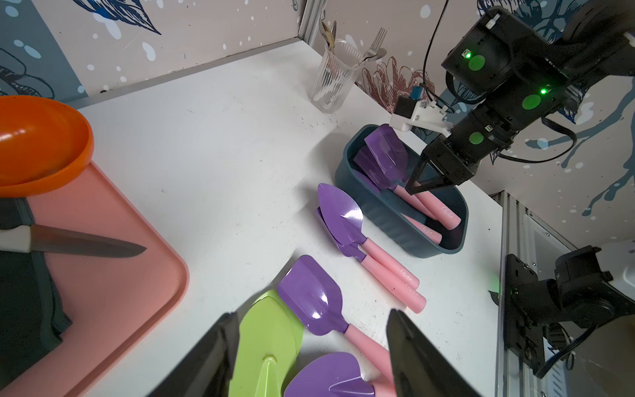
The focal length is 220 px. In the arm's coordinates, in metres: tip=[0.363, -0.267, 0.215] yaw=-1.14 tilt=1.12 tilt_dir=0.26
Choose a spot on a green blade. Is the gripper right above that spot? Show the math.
Green blade: at (268, 329)
Going straight down, the gripper lands at: (256, 346)
Gap right in the picture ≈ 0.011 m
Gap up in the picture ≈ 0.015 m
Picture right, in the arm's axes = (cos(yaw), sin(yaw)) = (cos(-1.14), sin(-1.14)) = (0.418, -0.909)
Picture up, in the arm's axes = (-sin(yaw), cos(yaw)) = (0.909, 0.418)
Move = gap right · picture right + gap up · picture up = 0.011 · (0.418, -0.909) + 0.015 · (0.909, 0.418) = (0.018, -0.004) m
New position = tip + move = (0.363, -0.267) + (0.018, -0.004) = (0.381, -0.271) m
Length of the move = √(0.018² + (-0.004)²) = 0.018 m
Lined up (within 0.02 m)? 0.018 < 0.02, so yes
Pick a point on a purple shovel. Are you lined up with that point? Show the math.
Purple shovel: at (309, 295)
Going straight down, the gripper lands at: (256, 346)
Gap right in the picture ≈ 0.057 m
Gap up in the picture ≈ 0.050 m
Picture right, in the arm's axes = (cos(yaw), sin(yaw)) = (cos(-1.14), sin(-1.14)) = (0.418, -0.909)
Picture up, in the arm's axes = (-sin(yaw), cos(yaw)) = (0.909, 0.418)
Move = gap right · picture right + gap up · picture up = 0.057 · (0.418, -0.909) + 0.050 · (0.909, 0.418) = (0.069, -0.031) m
New position = tip + move = (0.363, -0.267) + (0.069, -0.031) = (0.432, -0.298) m
Length of the move = √(0.069² + (-0.031)²) = 0.076 m
Lined up (within 0.02 m)? 0.076 ≥ 0.02, so no
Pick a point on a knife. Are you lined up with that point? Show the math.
Knife: at (86, 243)
Going straight down, the gripper lands at: (256, 346)
Gap right in the picture ≈ -0.190 m
Gap up in the picture ≈ 0.084 m
Picture right, in the arm's axes = (cos(yaw), sin(yaw)) = (cos(-1.14), sin(-1.14)) = (0.418, -0.909)
Picture up, in the arm's axes = (-sin(yaw), cos(yaw)) = (0.909, 0.418)
Move = gap right · picture right + gap up · picture up = -0.190 · (0.418, -0.909) + 0.084 · (0.909, 0.418) = (-0.003, 0.208) m
New position = tip + move = (0.363, -0.267) + (-0.003, 0.208) = (0.360, -0.059) m
Length of the move = √((-0.003)² + 0.208²) = 0.208 m
Lined up (within 0.02 m)? 0.208 ≥ 0.02, so no
